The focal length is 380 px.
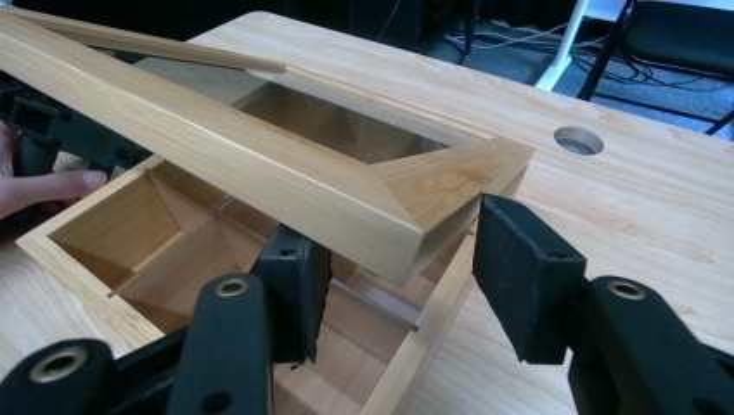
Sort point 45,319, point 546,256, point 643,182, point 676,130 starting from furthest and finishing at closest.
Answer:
point 676,130
point 643,182
point 45,319
point 546,256

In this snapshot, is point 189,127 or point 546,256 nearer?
point 546,256

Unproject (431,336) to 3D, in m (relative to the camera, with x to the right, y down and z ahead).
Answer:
(0.030, 0.059, 0.172)

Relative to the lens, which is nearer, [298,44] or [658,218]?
[658,218]

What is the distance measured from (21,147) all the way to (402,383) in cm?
33.3

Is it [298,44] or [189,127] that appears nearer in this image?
[189,127]

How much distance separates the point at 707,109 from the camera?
1460 millimetres

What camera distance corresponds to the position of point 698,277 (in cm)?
28.2

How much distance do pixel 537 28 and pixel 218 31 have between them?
6.172 ft

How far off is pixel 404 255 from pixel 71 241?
24.5 cm

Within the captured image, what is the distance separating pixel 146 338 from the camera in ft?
0.58

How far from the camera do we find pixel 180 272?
0.23m

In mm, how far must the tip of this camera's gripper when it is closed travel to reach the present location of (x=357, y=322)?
117

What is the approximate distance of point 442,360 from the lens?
24.2cm

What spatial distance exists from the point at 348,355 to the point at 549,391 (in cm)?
12.5

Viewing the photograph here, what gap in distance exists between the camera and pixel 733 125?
1367 mm

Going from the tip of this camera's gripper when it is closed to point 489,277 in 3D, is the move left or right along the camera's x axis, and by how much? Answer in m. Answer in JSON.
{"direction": "right", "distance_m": 0.022}

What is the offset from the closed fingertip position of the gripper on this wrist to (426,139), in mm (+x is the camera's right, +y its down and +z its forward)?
(36, -57, 166)

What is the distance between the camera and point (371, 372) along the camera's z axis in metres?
0.23

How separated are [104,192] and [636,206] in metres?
0.42

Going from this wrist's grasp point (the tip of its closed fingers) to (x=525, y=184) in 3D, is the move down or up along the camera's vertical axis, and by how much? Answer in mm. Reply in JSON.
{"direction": "up", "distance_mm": 28}

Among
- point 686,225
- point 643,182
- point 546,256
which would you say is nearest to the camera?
point 546,256

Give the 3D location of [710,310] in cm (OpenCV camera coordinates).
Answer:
(24.3, 7.3, 26.4)

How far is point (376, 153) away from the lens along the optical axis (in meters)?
0.30

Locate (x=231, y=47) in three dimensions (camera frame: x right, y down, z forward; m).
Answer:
(-0.196, -0.231, 0.543)

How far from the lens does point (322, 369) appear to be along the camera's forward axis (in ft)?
0.77

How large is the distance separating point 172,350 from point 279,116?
289 mm
